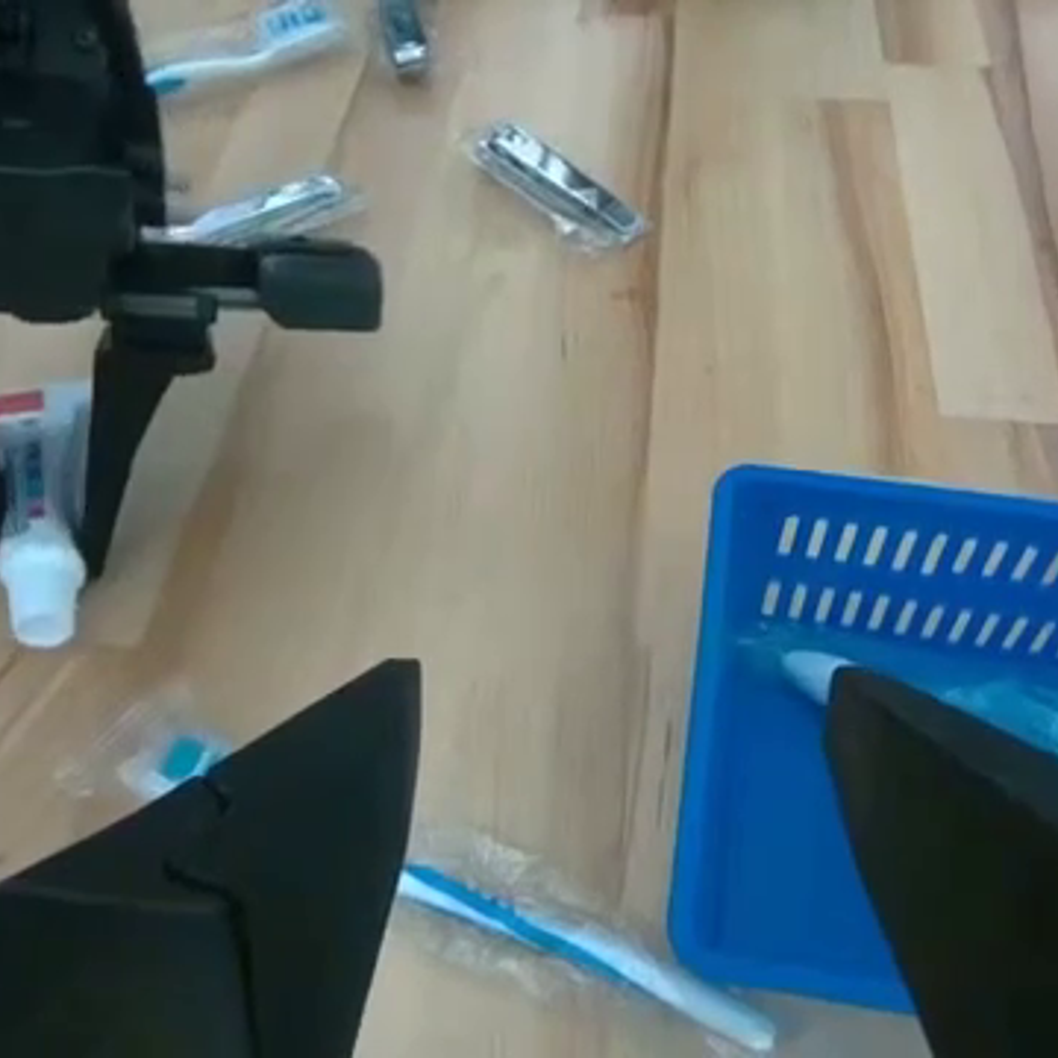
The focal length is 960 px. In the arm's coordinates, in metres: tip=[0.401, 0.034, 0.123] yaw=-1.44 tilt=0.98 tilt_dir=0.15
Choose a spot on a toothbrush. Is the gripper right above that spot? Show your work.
Toothbrush: at (583, 944)
Where the gripper would land: (620, 948)
Gap right in the picture ≈ -0.009 m
Gap up in the picture ≈ 0.000 m
Picture right, in the arm's axes = (cos(yaw), sin(yaw)) = (cos(-1.44), sin(-1.44)) = (0.130, -0.991)
Picture up, in the arm's axes = (-sin(yaw), cos(yaw)) = (0.991, 0.130)
Move = gap right · picture right + gap up · picture up = -0.009 · (0.130, -0.991) + 0.000 · (0.991, 0.130) = (-0.001, 0.009) m
New position = tip + move = (0.401, 0.034) + (-0.001, 0.009) = (0.400, 0.043) m
Distance to move = √((-0.001)² + 0.009²) = 0.009 m
Lined up (within 0.02 m)? 0.009 < 0.02, so yes
